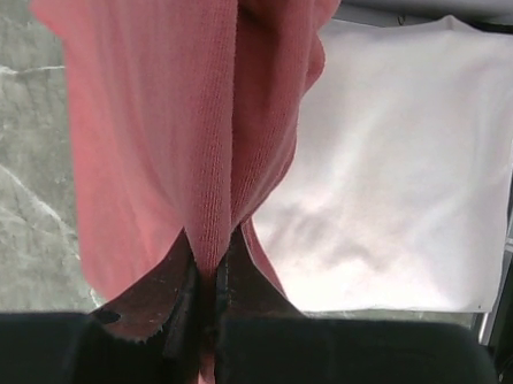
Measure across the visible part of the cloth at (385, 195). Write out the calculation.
True size: about 20.9 cm
Opposite edges: (367, 307), (413, 27)
Size in pixels = sqrt((413 - 367)^2 + (307 - 27)^2) = 284 px
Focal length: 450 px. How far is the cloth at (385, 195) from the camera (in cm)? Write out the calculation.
Distance from the camera = focal length * true size / size in pixels = 450 * 20.9 / 284 = 33.1 cm
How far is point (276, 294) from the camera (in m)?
0.089
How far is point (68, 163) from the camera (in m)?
0.338
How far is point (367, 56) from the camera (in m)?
0.310
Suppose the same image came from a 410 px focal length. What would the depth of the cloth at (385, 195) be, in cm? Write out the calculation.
Distance from the camera = focal length * true size / size in pixels = 410 * 20.9 / 284 = 30.2 cm
